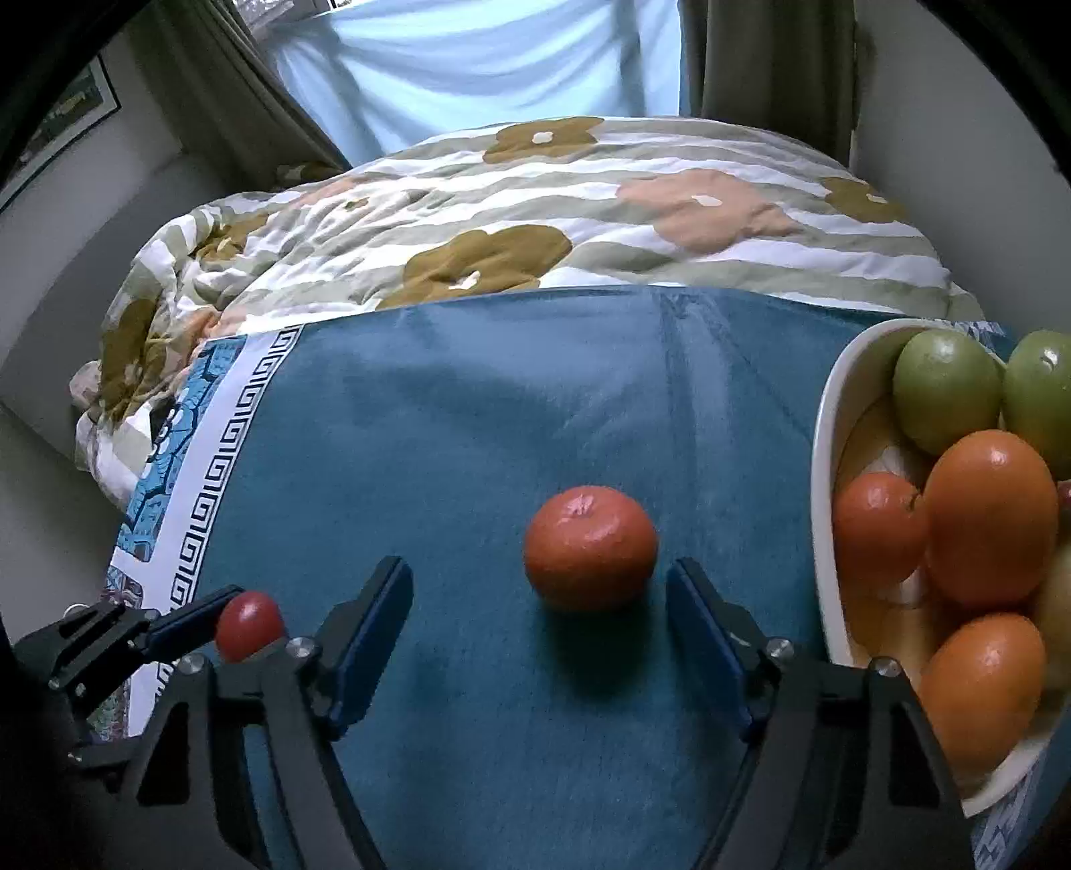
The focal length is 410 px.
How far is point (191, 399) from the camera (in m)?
0.225
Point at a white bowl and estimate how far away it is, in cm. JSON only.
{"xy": [825, 468], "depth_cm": 9.3}
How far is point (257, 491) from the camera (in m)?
0.170
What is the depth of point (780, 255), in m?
0.458
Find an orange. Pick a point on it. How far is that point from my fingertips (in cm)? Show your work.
Where the fingertips would meet: pixel (540, 569), depth ~ 12.9 cm
Orange: pixel (590, 548), depth ~ 10.1 cm
Forward = object depth - fingertip depth = 10.1 - 12.9 = -2.8 cm
Right of the fingertips ~ 1.2 cm
Down from the fingertips ~ -1.3 cm
Straight-line distance = sqrt(forward**2 + right**2 + down**2) = sqrt((-2.8)**2 + 1.2**2 + (-1.3)**2) = 3.3 cm
